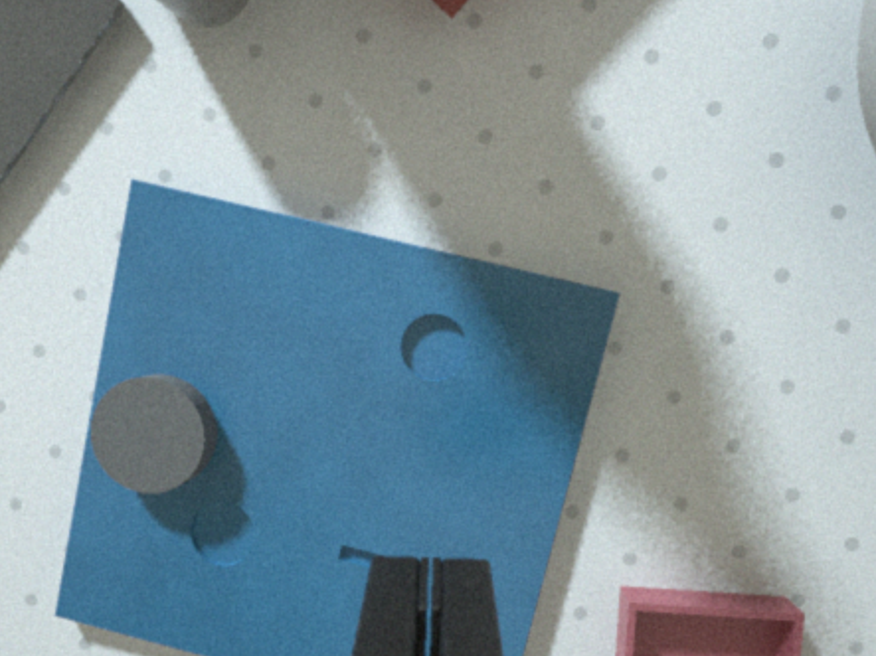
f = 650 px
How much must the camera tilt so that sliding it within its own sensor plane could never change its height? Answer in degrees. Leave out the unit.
4
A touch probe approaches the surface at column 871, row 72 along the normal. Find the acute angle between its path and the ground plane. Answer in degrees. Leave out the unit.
12
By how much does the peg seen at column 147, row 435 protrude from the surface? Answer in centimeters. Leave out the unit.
1.2
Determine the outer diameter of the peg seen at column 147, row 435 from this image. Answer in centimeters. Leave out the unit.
4.3
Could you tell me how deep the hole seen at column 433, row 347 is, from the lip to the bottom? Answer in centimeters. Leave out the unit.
0.4
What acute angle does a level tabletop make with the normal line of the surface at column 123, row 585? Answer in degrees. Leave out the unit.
90
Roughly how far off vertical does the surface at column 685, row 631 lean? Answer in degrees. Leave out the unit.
90
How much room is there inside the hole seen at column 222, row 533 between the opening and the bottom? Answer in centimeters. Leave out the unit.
0.3
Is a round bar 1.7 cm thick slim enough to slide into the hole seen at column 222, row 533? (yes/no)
yes
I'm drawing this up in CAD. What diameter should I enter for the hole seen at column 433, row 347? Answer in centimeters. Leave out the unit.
2.4
